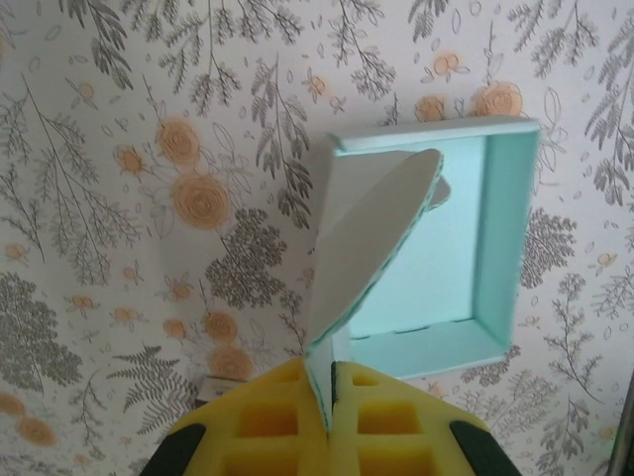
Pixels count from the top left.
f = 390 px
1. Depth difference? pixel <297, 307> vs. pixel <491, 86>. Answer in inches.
3.0in
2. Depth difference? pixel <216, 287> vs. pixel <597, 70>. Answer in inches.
3.3in
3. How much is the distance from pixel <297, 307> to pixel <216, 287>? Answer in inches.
2.5in
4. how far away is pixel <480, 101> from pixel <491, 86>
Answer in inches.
0.4in
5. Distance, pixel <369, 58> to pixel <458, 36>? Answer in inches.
2.0in
